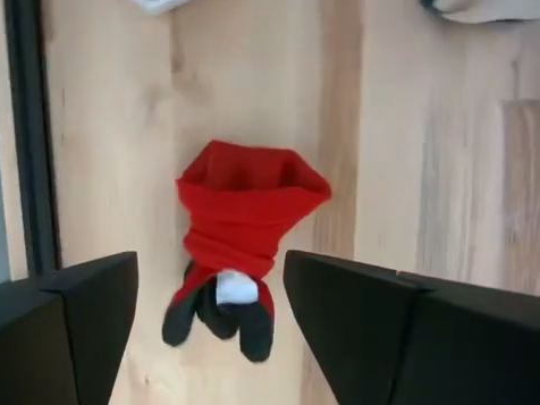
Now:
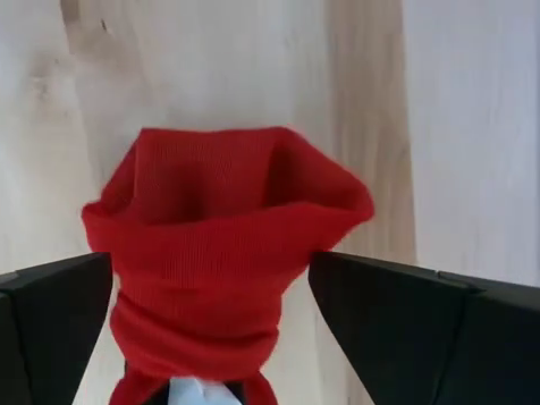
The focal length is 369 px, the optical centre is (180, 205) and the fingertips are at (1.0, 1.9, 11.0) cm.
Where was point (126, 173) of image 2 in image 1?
[202, 163]
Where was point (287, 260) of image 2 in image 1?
[285, 215]
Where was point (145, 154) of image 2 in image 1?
[214, 154]
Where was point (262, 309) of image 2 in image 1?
[269, 242]
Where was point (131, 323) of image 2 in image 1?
[198, 241]
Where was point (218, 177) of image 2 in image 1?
[257, 170]
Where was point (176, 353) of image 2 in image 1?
[225, 255]
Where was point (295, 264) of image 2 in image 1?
[290, 218]
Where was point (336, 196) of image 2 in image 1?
[314, 187]
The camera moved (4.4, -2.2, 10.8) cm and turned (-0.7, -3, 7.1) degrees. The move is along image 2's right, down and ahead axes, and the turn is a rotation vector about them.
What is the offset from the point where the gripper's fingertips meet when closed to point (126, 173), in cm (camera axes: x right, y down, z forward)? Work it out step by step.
In image 1: (202, 163)
Lens distortion: small
Without the rotation = (202, 163) rotated by (0.7, 3, -7.1) degrees = (216, 155)
Shift in x = 216 - 126 = 90 px
Pixels from centre = 216 - 180 = 36 px
Depth = (focal length * move right - pixels from centre * move ahead) / shift = (369 * 4.4 - 36 * 10.8) / 90 = (1623.6 - 388.8) / 90 = 1234.8 / 90 = 13.7 cm
Right of the camera = (x - centre x) * depth / focal length = (126 - 180) * 13.7 / 369 = -2.0 cm
Down from the camera = (y - centre y) * depth / focal length = (173 - 205) * 13.7 / 369 = -1.2 cm
Offset = (right, down, depth) - fingertips = (-2.0, -1.2, 13.7) - (1.0, 1.9, 11.0) = (-3.0, -3.1, 2.7) cm
Between the fingers? no
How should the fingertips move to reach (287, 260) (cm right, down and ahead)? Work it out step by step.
In image 1: (285, 215)
Lens distortion: small
Without the rotation = (285, 215) rotated by (0.7, 3, -7.1) degrees = (306, 196)
Shift in y = 196 - 260 = -64 px
Pixels from centre = 196 - 205 = -9 px
Depth = (focal length * move down - pixels from centre * move ahead) / shift = (369 * (-2.2) - (-9) * 10.8) / (-64) = (-811.8 - (-97.2)) / (-64) = -714.6 / (-64) = 11.2 cm
Right of the camera = (x - centre x) * depth / focal length = (287 - 180) * 11.2 / 369 = 3.2 cm
Down from the camera = (y - centre y) * depth / focal length = (260 - 205) * 11.2 / 369 = 1.7 cm
Offset = (right, down, depth) - fingertips = (3.2, 1.7, 11.2) - (1.0, 1.9, 11.0) = (2.2, -0.2, 0.2) cm
Between the fingers? maybe
